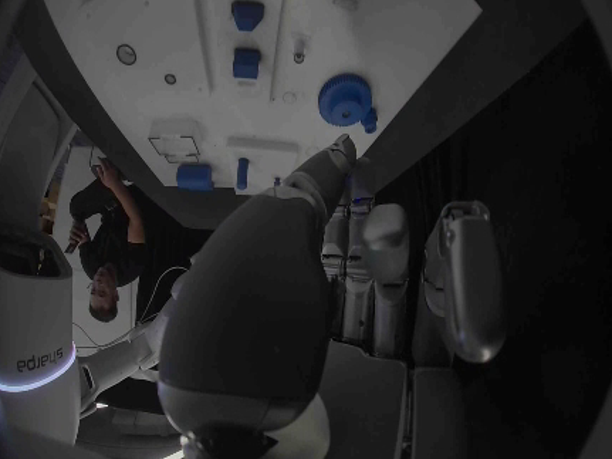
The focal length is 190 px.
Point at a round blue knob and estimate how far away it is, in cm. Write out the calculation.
Location: (342, 97)
Endpoints: (347, 73), (347, 125)
Size in the image = 125 - 73 = 52 px
Actual size ≈ 4.9 cm
Depth = focal length · actual size / size in the image = 190 · 4.9 / 52 = 17.9 cm
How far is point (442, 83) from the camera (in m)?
0.164
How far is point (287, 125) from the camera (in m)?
0.243
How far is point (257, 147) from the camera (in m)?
0.263
